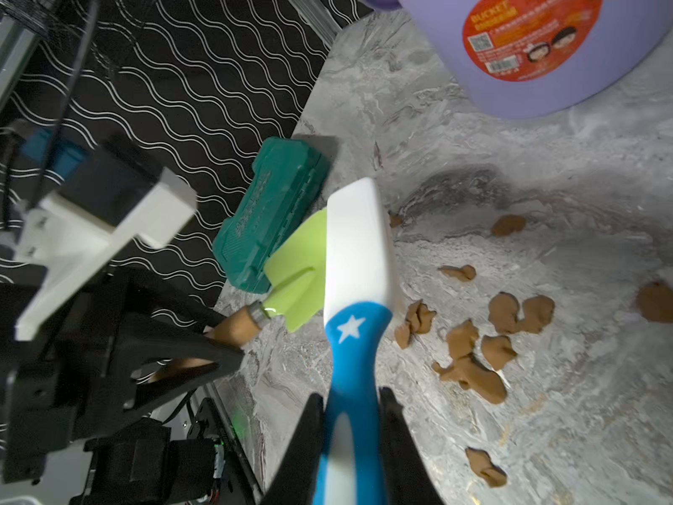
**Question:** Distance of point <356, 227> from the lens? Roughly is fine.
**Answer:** 15 centimeters

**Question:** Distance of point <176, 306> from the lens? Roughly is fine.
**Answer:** 20 centimeters

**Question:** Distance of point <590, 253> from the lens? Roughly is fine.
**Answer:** 19 centimeters

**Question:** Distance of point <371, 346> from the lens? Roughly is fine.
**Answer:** 10 centimeters

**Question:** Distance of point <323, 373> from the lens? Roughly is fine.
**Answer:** 33 centimeters

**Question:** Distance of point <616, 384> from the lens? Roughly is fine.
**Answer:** 16 centimeters

